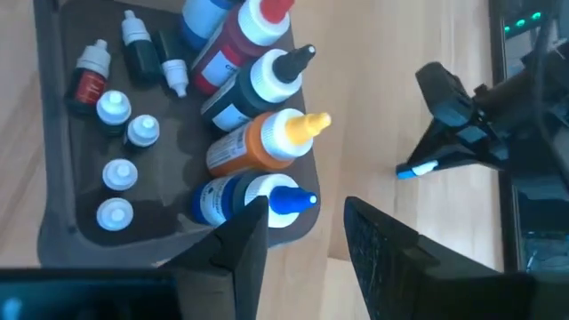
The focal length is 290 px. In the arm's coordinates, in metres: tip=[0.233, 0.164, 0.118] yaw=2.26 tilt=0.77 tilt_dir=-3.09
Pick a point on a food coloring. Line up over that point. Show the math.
Food coloring: at (258, 141)
Spot straight below the gripper: (210, 218)
Offset right in the image ≈ 0.002 m
Offset up in the image ≈ 0.041 m
Image right, in the arm's axes = (cos(yaw), sin(yaw)) = (cos(2.26), sin(2.26)) = (-0.636, 0.772)
Image up, in the arm's axes = (-sin(yaw), cos(yaw)) = (-0.772, -0.636)
Move = offset right × image right + offset up × image up = 0.002 × (-0.636, 0.772) + 0.041 × (-0.772, -0.636) = (-0.033, -0.025) m
Target = tip + move = (0.233, 0.164) + (-0.033, -0.025) = (0.200, 0.139) m
Distance to move = √((-0.033)² + (-0.025)²) = 0.041 m
Lined up already (within 0.02 m)? 0.041 ≥ 0.02, so no
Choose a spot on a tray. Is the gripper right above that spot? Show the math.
Tray: at (53, 204)
Spot straight below the gripper: (210, 218)
Offset right in the image ≈ -0.097 m
Offset up in the image ≈ 0.006 m
Image right, in the arm's axes = (cos(yaw), sin(yaw)) = (cos(2.26), sin(2.26)) = (-0.636, 0.772)
Image up, in the arm's axes = (-sin(yaw), cos(yaw)) = (-0.772, -0.636)
Move = offset right × image right + offset up × image up = -0.097 × (-0.636, 0.772) + 0.006 × (-0.772, -0.636) = (0.057, -0.079) m
Target = tip + move = (0.233, 0.164) + (0.057, -0.079) = (0.290, 0.085) m
Distance to move = √(0.057² + (-0.079)²) = 0.097 m
Lined up (within 0.02 m)? 0.097 ≥ 0.02, so no
